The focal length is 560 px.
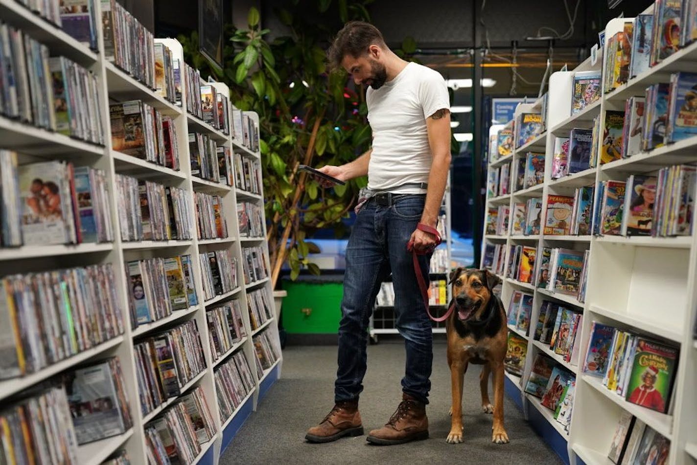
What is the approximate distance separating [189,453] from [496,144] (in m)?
3.28

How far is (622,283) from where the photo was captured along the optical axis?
2.11 metres

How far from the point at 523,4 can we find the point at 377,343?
347 cm

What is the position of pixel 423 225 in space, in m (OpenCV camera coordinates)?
(0.31, -0.03, 2.32)

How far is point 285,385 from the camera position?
3.62m

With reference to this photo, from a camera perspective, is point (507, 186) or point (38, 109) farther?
point (507, 186)

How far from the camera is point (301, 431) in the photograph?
2.70m

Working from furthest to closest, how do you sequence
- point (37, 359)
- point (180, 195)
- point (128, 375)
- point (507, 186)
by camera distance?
point (507, 186)
point (180, 195)
point (128, 375)
point (37, 359)

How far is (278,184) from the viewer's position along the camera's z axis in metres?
4.79

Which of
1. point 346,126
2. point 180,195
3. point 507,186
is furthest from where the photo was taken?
point 346,126

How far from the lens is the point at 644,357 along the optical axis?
1753 millimetres

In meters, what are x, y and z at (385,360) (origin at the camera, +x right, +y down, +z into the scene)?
(0.29, 1.00, 4.33)

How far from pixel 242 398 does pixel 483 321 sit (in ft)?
4.15

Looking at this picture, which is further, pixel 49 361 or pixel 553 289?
pixel 553 289

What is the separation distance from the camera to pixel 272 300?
3830mm

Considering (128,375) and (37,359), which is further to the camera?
(128,375)

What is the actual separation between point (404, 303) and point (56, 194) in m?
1.55

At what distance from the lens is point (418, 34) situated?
5.38 meters

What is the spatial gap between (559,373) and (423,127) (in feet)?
4.31

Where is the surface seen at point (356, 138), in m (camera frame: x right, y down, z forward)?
(0.06, -0.80, 4.76)

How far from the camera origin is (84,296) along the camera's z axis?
1.40 meters

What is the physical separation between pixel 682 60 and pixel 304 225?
150 inches

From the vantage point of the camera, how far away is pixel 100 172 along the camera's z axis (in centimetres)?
152
